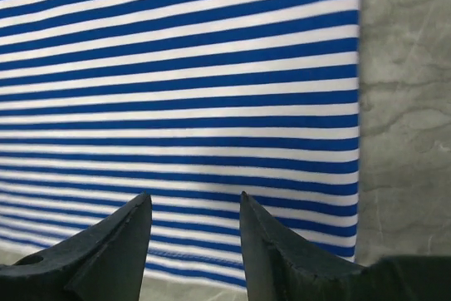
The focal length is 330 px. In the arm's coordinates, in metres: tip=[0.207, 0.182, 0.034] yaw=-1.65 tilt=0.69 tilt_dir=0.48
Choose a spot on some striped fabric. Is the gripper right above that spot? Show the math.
Striped fabric: at (193, 85)
Going straight down, the gripper lands at: (216, 184)
Offset right in the picture ≈ -0.012 m
Offset up in the picture ≈ 0.050 m
Picture right, in the arm's axes = (cos(yaw), sin(yaw)) = (cos(-1.65), sin(-1.65)) = (-0.079, -0.997)
Picture up, in the arm's axes = (-sin(yaw), cos(yaw)) = (0.997, -0.079)
Move = offset right × picture right + offset up × picture up = -0.012 × (-0.079, -0.997) + 0.050 × (0.997, -0.079) = (0.051, 0.008) m
Goal = tip + move = (0.207, 0.182) + (0.051, 0.008) = (0.258, 0.190) m
Distance to move = √(0.051² + 0.008²) = 0.052 m
Lined up (within 0.02 m)? 0.052 ≥ 0.02, so no
